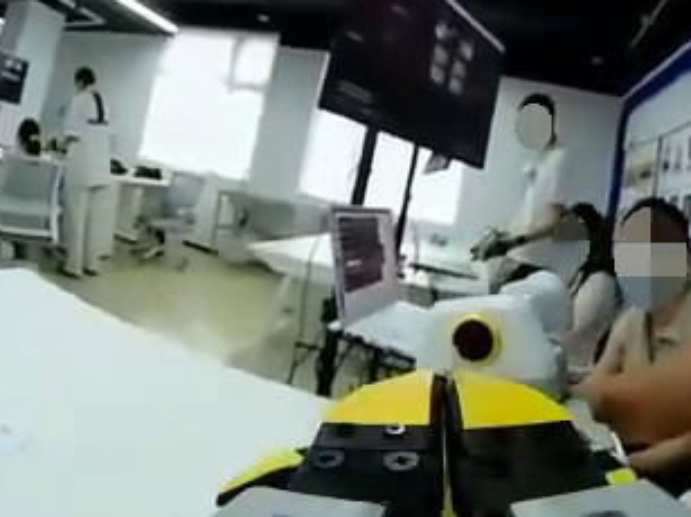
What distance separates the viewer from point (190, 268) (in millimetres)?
4607

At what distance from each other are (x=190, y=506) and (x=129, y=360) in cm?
39.7

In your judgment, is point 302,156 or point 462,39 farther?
point 302,156

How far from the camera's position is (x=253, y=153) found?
509.9cm

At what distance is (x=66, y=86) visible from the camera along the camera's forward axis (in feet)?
18.149

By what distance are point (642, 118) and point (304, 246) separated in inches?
118.37

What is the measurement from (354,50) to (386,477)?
0.806m

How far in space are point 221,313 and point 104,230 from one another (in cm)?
128.4

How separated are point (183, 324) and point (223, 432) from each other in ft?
8.646

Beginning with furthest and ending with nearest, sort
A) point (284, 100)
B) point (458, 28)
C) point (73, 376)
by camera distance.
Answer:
point (284, 100) > point (458, 28) > point (73, 376)

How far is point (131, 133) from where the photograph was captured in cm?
534.3

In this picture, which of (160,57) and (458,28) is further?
(160,57)

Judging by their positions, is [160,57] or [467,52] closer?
[467,52]

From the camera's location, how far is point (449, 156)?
3.478ft

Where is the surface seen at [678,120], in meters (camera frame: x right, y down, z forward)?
(2.242, -0.858, 2.558)

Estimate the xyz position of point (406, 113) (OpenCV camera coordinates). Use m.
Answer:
(0.118, -0.288, 0.913)

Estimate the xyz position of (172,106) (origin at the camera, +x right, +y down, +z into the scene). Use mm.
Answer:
(-2137, -1682, 5264)

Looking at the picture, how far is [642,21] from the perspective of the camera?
2.742 metres

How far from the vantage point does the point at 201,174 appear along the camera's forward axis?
4.864 m

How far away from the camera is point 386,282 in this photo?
3.768 feet

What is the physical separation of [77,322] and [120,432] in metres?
0.399

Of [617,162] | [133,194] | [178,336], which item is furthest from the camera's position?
[133,194]

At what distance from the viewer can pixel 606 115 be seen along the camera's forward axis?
4.097m
